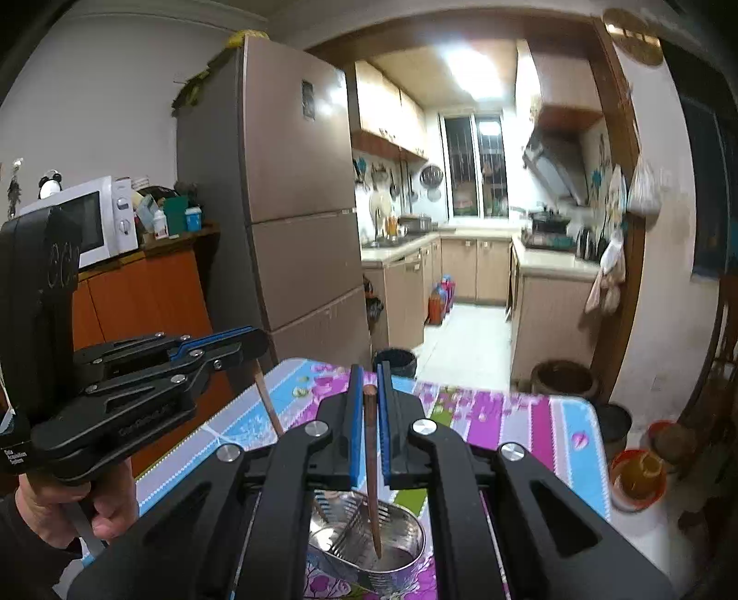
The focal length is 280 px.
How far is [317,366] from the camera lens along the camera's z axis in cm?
71.3

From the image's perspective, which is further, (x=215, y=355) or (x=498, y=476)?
(x=215, y=355)

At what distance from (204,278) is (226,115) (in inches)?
25.74

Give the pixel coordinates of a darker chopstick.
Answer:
[371,471]

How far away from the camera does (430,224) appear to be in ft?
9.56

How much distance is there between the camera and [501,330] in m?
2.34

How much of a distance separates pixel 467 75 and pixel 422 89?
1.757ft

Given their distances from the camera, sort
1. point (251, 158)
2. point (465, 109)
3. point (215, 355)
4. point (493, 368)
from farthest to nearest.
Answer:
point (465, 109) → point (493, 368) → point (251, 158) → point (215, 355)

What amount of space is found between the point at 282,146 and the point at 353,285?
0.66 metres

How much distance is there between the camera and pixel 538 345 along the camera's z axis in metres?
1.40

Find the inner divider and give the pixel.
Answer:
(351, 522)

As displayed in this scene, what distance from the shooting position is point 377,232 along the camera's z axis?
2.73m

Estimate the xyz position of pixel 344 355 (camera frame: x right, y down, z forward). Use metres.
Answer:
(-0.113, 0.219, 1.238)

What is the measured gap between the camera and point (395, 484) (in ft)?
0.22

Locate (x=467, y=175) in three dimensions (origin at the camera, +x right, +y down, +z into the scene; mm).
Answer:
(1169, -1557, 3002)

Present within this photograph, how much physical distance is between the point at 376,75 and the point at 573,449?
8.152ft

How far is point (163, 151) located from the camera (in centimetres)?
88.2

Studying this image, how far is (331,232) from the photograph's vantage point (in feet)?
3.51

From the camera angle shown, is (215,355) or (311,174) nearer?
(215,355)
